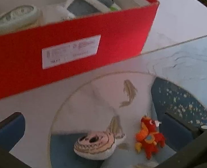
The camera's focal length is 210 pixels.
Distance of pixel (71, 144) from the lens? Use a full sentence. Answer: Seen from the camera, pixel (71, 144) lies at a depth of 24.9 cm.
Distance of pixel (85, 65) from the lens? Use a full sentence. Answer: Seen from the camera, pixel (85, 65) lies at a depth of 30.8 cm.
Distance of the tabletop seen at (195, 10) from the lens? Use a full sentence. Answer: Seen from the camera, the tabletop seen at (195, 10) lies at a depth of 53.4 cm.
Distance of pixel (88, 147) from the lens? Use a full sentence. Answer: Seen from the camera, pixel (88, 147) lies at a depth of 21.6 cm.
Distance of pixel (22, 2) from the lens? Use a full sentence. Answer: Seen from the camera, pixel (22, 2) lies at a depth of 38.5 cm.
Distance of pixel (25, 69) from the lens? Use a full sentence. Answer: Seen from the camera, pixel (25, 69) lies at a depth of 24.8 cm.
